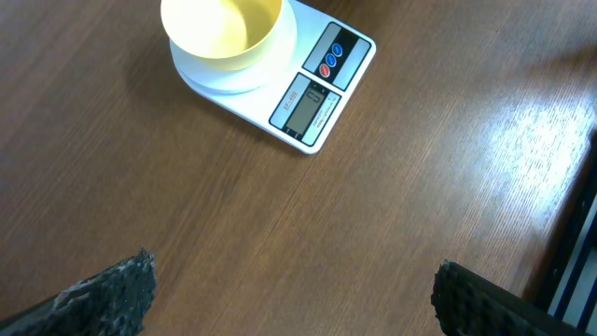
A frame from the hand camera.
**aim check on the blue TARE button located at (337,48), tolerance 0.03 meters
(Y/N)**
N

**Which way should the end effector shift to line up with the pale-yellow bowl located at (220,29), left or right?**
left

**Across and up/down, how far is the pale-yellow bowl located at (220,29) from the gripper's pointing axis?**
left by 8.6 centimeters, up by 6.4 centimeters

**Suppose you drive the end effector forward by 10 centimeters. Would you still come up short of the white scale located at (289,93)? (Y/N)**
Y

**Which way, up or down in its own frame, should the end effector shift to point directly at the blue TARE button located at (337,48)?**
up

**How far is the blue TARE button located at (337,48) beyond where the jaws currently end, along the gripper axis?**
29.6 centimeters

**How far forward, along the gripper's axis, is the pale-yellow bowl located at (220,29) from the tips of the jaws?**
29.3 centimeters

